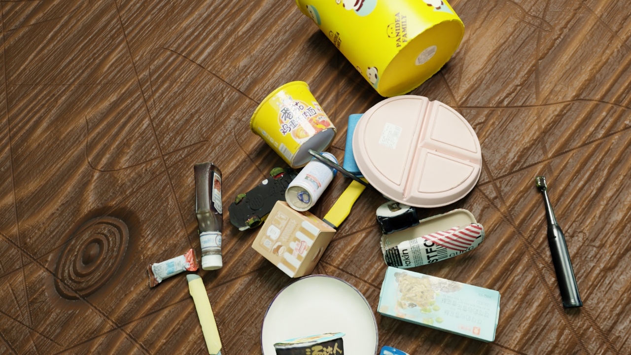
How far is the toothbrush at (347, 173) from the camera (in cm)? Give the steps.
Edges: (308, 152), (378, 191)
True span across the view ~ 14.0 cm
Span in pixels = sqrt((378 - 308)**2 + (191 - 152)**2) = 80 px
Focal length ~ 450 px
Distance from the camera = focal length * true span / span in pixels = 450 * 14.0 / 80 = 78.8 cm
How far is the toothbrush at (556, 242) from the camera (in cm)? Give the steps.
Edges: (540, 176), (573, 307)
True span across the view ~ 21.4 cm
Span in pixels = sqrt((573 - 540)**2 + (307 - 176)**2) = 135 px
Distance from the camera = focal length * true span / span in pixels = 450 * 21.4 / 135 = 71.3 cm
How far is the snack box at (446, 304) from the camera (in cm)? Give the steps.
Edges: (380, 288), (498, 318)
True span across the view ~ 19.0 cm
Span in pixels = sqrt((498 - 380)**2 + (318 - 288)**2) = 122 px
Distance from the camera = focal length * true span / span in pixels = 450 * 19.0 / 122 = 70.1 cm
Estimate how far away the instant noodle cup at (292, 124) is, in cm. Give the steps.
Edges: (276, 88), (323, 151)
True span across the view ~ 14.6 cm
Span in pixels = sqrt((323 - 276)**2 + (151 - 88)**2) = 79 px
Distance from the camera = focal length * true span / span in pixels = 450 * 14.6 / 79 = 83.2 cm
